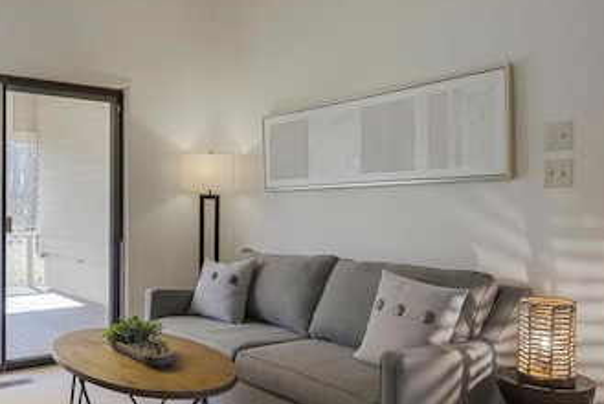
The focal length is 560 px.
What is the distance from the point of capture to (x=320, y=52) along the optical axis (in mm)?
3941

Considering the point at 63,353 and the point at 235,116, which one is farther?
the point at 235,116

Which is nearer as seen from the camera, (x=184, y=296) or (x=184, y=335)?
(x=184, y=335)

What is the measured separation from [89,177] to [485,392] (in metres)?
3.10

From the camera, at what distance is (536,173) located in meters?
2.94

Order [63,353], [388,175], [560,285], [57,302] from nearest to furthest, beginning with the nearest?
[63,353] → [560,285] → [388,175] → [57,302]

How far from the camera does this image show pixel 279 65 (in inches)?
166

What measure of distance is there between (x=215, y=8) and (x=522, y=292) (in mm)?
3351

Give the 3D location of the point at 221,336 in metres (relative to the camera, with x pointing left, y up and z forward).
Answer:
(0.46, -0.76, 3.06)

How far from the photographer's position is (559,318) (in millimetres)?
2381

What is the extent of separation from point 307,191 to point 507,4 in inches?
62.9

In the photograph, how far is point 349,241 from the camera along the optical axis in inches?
145

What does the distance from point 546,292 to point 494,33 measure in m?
1.30

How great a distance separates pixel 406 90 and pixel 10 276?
2.90m

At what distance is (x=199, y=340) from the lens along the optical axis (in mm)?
3035

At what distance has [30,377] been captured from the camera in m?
3.49

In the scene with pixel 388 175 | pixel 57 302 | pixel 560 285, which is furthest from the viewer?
pixel 57 302

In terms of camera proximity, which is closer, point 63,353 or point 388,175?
point 63,353

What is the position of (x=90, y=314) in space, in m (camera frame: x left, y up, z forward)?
(1.70, -0.91, 4.23)

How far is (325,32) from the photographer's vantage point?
154 inches

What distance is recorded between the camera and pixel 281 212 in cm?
418

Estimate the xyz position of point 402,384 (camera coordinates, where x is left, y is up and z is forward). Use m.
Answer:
(-0.36, -0.69, 2.18)

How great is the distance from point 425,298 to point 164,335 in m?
1.38
